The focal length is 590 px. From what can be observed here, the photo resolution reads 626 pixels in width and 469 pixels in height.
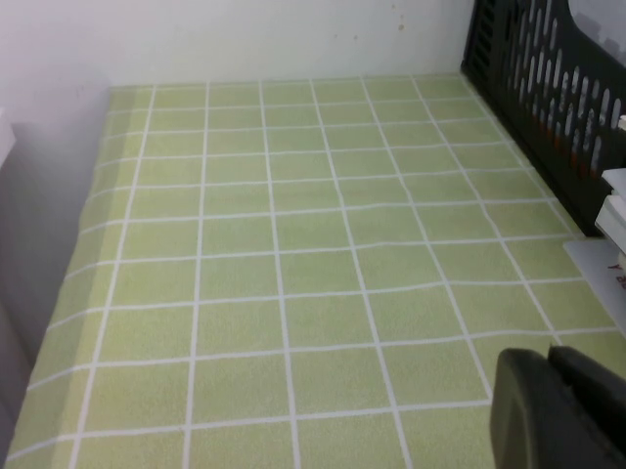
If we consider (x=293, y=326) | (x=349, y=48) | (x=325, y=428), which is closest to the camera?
(x=325, y=428)

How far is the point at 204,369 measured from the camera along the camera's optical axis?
0.305 metres

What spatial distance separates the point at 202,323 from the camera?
1.083ft

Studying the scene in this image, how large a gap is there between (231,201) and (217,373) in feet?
0.501

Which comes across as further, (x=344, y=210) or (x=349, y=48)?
(x=349, y=48)

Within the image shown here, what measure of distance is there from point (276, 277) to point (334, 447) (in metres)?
0.118

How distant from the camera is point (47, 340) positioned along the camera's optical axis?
0.328 m

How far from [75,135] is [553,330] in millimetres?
470

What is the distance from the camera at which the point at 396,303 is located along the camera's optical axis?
0.346 m

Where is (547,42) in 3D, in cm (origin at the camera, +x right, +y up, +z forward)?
(17.0, 14.5, 44.0)

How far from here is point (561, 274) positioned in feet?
1.214

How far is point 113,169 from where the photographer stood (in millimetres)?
451

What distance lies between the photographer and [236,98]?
1.804 feet

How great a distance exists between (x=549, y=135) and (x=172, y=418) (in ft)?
1.088

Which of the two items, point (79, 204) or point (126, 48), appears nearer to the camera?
point (126, 48)

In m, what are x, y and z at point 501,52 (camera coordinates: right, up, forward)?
(0.159, 0.161, 0.513)

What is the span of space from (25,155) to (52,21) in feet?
0.461

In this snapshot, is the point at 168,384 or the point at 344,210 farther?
the point at 344,210

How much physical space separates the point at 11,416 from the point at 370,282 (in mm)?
526

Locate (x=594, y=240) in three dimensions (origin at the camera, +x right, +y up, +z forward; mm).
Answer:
(184, -1, 394)

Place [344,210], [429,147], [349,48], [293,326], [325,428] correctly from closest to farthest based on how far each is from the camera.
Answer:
[325,428], [293,326], [344,210], [429,147], [349,48]

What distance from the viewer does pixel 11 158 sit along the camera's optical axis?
1.930 feet

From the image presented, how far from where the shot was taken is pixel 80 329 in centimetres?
32.5
